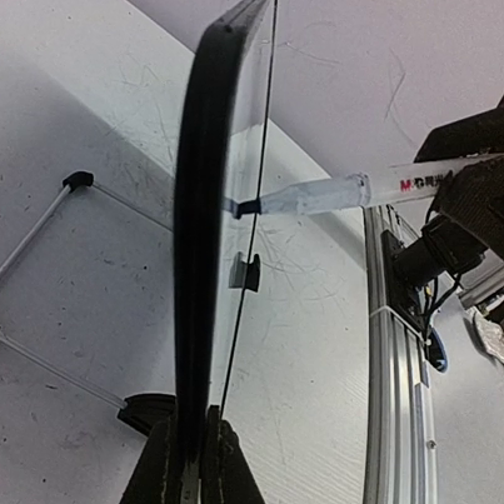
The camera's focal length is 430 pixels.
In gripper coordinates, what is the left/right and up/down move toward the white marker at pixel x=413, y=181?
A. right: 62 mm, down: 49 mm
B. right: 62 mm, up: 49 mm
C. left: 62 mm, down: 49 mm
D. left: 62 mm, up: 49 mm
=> B. right: 62 mm, up: 49 mm
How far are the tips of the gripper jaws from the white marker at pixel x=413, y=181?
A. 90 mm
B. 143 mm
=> A. 90 mm
